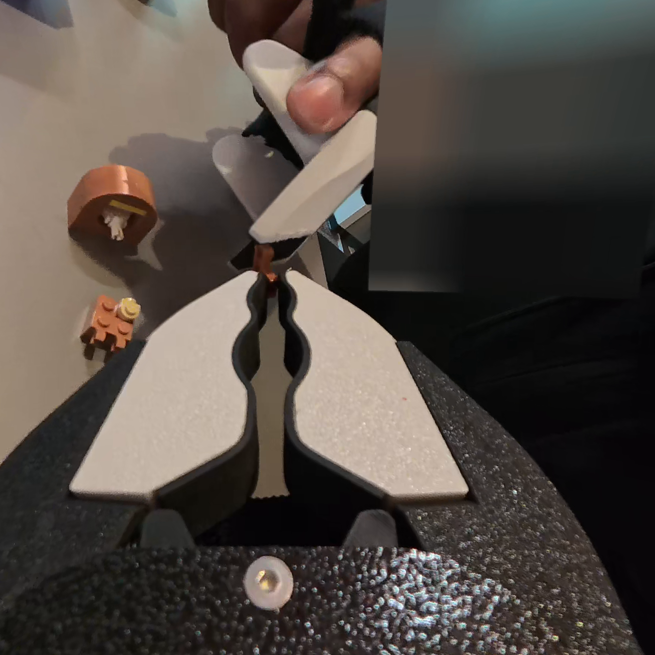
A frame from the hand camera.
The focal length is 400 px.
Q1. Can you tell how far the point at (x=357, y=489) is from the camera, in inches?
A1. Close to 2.6 inches.

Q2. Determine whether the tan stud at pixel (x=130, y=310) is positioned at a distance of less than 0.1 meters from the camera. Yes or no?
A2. no

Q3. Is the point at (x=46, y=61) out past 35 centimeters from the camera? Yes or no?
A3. no

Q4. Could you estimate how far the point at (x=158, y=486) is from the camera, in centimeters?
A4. It's 6.2 centimeters away.

